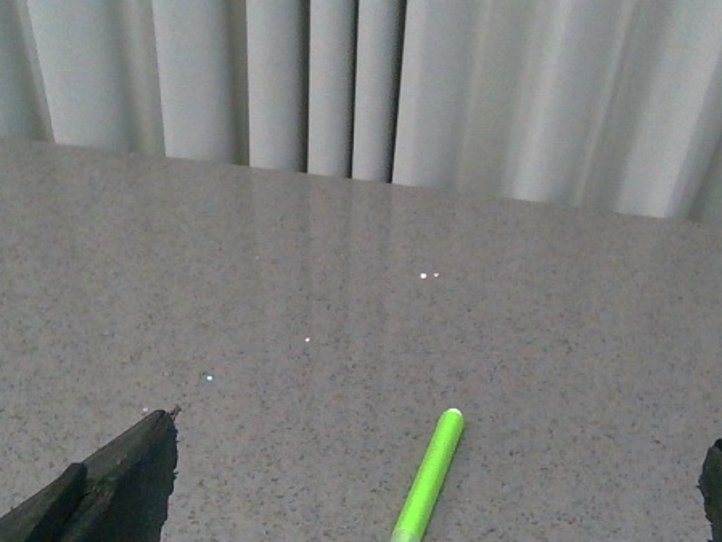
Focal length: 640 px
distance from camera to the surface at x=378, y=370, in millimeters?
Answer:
445 millimeters
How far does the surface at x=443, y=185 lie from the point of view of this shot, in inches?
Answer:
29.3 inches
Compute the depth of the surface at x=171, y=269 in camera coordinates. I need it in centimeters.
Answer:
55.4 centimeters
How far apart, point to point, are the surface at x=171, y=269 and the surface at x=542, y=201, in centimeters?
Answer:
39.8 centimeters
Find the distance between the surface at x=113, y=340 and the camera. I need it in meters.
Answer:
0.465 meters
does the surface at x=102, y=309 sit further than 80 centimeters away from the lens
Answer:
no
